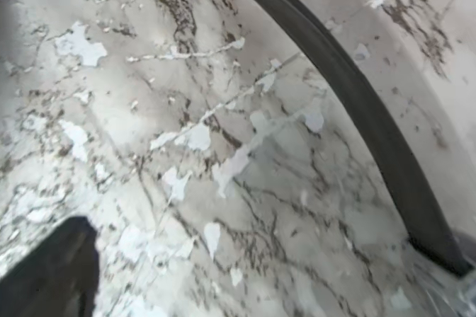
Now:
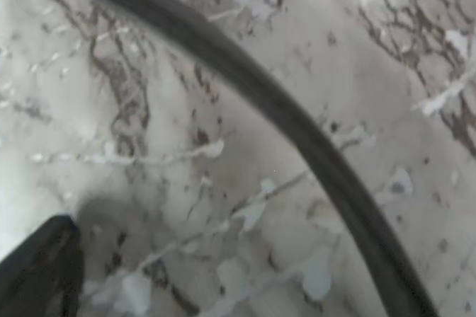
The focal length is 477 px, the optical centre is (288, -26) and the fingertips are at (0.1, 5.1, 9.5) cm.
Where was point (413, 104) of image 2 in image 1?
[364, 2]
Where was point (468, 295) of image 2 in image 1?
[416, 120]
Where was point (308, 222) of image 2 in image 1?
[304, 83]
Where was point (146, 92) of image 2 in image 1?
[192, 13]
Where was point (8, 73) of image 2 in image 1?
[107, 11]
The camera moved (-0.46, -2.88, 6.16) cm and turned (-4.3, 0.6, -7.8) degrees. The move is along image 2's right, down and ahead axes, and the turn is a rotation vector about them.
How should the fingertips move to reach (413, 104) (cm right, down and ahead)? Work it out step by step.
Match in image 1: (364, 2)
Lens distortion: small
Corrected for the turn = (364, 2) rotated by (4.3, -0.6, 7.8) degrees = (357, -24)
Disparity in y = -24 - 104 = -128 px
Pixels from centre = -24 - (-26) = 2 px
Depth = (focal length · move down - pixels from centre · move ahead) / disparity = (477 · (-2.88) - 2 · 6.16) / (-128) = (-1373.76 - 12.32) / (-128) = -1386.08 / (-128) = 10.8 cm
Right of the camera = (x - centre x) · depth / focal length = (413 - 288) · 10.8 / 477 = 2.8 cm
Down from the camera = (y - centre y) · depth / focal length = (104 - (-26)) · 10.8 / 477 = 2.9 cm
Offset = (right, down, depth) - fingertips = (2.8, 2.9, 10.8) - (0.1, 5.1, 9.5) = (2.7, -2.2, 1.3) cm
Between the fingers? no
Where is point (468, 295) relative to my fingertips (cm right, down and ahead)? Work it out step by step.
Match in image 1: (416, 120)
Lens distortion: small
Corrected for the turn = (416, 120) rotated by (4.3, -0.6, 7.8) degrees = (390, 97)
Disparity in y = 97 - 295 = -198 px
Pixels from centre = 97 - (-26) = 123 px
Depth = (focal length · move down - pixels from centre · move ahead) / disparity = (477 · (-2.88) - 123 · 6.16) / (-198) = (-1373.76 - 757.68) / (-198) = -2131.44 / (-198) = 10.8 cm
Right of the camera ≈ 4.1 cm
Down from the camera ≈ 6.8 cm
Offset = (right, down, depth) - fingertips = (4.1, 6.8, 10.8) - (0.1, 5.1, 9.5) = (4.0, 1.7, 1.3) cm
Between the fingers? no
